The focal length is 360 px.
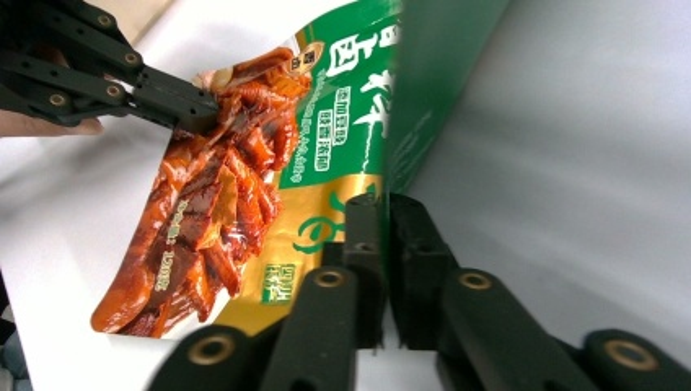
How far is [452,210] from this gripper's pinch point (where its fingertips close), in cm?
2.9

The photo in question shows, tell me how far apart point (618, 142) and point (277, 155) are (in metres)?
0.121

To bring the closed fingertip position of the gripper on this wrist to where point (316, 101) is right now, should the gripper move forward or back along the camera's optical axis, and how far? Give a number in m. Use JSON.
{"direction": "forward", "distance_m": 0.048}

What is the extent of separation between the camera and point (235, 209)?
0.152 meters

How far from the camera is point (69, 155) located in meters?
0.292

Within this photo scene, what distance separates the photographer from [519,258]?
10.5cm

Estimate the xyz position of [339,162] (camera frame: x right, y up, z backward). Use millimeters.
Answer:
(-2, 13, -141)

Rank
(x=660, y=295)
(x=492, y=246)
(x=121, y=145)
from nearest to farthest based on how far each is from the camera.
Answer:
(x=660, y=295)
(x=492, y=246)
(x=121, y=145)

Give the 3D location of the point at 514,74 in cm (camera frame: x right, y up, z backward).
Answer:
(6.3, 4.5, -13.1)

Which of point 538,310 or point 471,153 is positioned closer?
point 538,310

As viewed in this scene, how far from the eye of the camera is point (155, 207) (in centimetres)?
18.9

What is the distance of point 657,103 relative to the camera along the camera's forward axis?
0.343ft

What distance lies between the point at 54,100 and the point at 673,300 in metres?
0.240

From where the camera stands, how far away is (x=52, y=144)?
1.051ft

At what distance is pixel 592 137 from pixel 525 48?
46mm

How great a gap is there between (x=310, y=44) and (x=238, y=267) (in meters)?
0.118

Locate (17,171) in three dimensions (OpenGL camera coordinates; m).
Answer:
(-0.308, 0.022, -0.330)

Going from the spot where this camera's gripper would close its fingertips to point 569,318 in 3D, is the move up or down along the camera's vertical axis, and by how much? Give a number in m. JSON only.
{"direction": "down", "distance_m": 0.026}

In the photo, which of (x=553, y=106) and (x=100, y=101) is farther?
(x=100, y=101)

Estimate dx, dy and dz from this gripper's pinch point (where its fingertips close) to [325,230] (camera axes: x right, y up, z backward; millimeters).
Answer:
(-16, -6, -19)

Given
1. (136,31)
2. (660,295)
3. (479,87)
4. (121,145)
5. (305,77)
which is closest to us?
(660,295)

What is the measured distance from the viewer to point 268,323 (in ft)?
0.380

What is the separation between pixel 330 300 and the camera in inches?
2.48

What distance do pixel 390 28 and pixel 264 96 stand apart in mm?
70

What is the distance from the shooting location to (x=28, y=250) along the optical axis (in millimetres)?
251

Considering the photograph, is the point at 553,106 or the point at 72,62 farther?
the point at 72,62

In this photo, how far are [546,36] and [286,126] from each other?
0.110 meters
